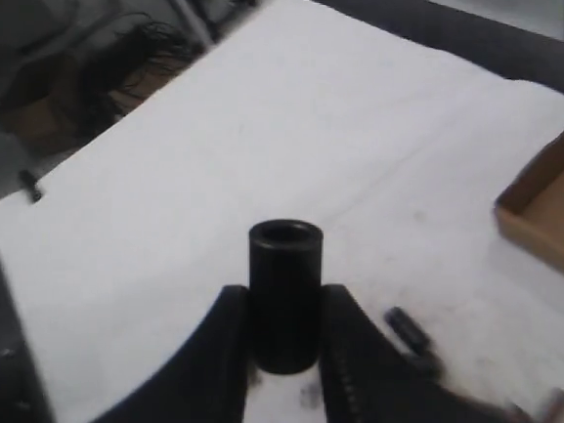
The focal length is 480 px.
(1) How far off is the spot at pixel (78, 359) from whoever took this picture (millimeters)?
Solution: Roughly 519 mm
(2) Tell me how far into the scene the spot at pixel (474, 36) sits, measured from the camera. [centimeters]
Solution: Roughly 58.9 cm
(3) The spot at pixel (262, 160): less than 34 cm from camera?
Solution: Nope
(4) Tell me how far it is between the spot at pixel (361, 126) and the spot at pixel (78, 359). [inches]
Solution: Roughly 15.9 in
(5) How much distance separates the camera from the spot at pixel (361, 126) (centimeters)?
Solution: Roughly 56.5 cm
